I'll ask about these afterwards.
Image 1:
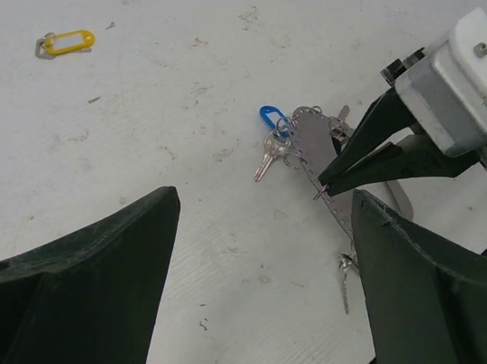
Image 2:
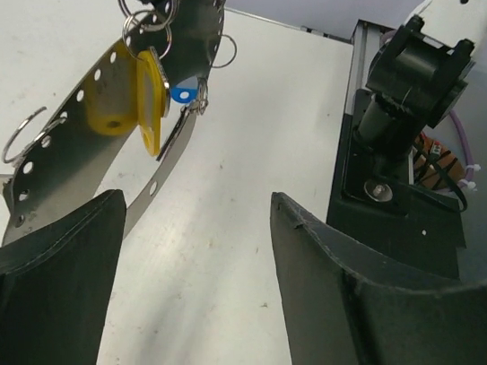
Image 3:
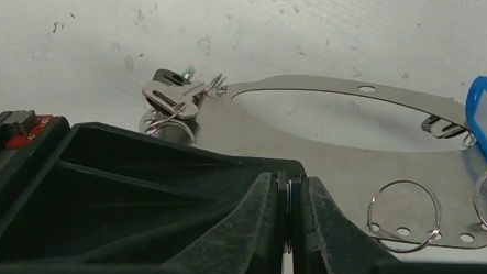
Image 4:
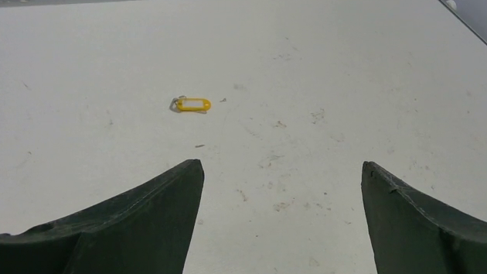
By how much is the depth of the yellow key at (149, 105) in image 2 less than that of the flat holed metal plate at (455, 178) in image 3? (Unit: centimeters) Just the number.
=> 3.5
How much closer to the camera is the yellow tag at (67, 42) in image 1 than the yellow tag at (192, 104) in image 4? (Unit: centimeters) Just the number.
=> 9.9
